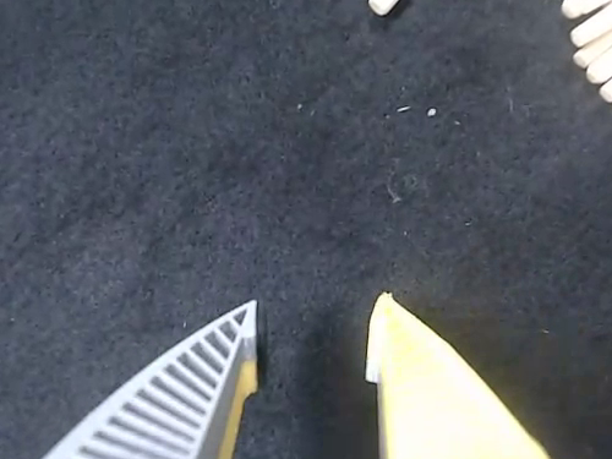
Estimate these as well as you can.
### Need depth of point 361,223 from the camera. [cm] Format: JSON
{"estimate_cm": 14.2}

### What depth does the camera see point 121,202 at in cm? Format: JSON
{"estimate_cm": 15.1}

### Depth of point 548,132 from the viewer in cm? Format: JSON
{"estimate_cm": 14.0}

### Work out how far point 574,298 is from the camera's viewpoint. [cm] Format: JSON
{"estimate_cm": 13.4}

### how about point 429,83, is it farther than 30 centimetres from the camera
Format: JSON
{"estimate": false}

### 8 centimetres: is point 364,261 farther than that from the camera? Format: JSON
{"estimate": true}

